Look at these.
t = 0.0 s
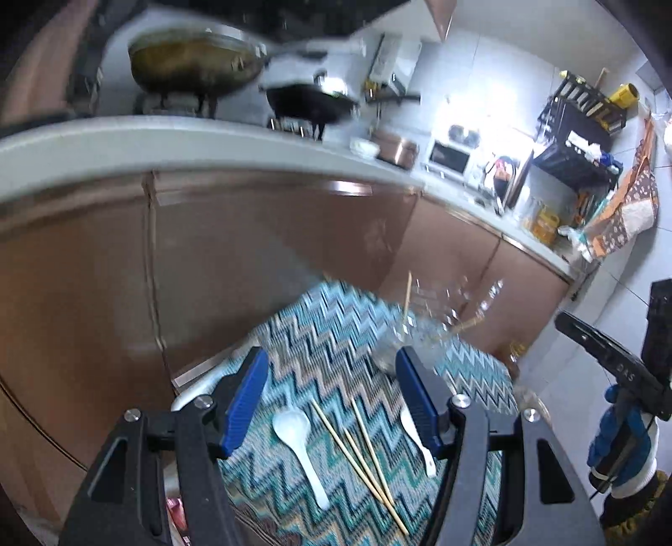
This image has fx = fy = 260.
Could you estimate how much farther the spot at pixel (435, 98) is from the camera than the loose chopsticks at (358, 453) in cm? 109.5 cm
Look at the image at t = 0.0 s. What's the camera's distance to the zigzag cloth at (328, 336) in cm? 54.8 cm
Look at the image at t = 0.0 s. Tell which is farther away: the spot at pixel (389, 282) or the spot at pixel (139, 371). the spot at pixel (389, 282)
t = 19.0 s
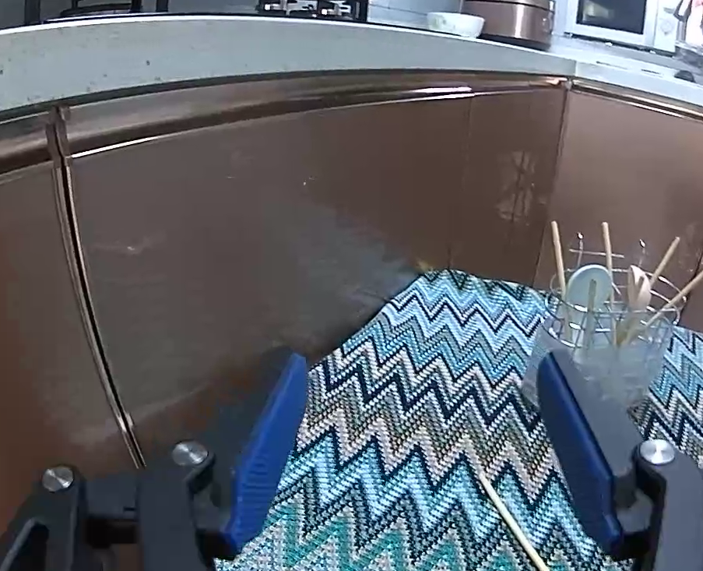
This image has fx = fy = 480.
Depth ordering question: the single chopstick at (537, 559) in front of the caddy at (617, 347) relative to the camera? yes
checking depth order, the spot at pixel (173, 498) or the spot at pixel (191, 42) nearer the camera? the spot at pixel (173, 498)
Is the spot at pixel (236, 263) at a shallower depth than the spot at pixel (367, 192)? yes
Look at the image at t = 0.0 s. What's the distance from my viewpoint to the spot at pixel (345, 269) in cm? 80.9 cm
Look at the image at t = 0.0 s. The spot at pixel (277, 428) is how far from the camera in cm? 31.8 cm
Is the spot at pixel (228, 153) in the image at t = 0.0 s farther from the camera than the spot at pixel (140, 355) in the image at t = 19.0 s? no
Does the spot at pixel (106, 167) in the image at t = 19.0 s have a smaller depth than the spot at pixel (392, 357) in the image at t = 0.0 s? yes
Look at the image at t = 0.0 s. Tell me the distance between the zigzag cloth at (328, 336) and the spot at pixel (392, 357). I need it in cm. 15.0 cm
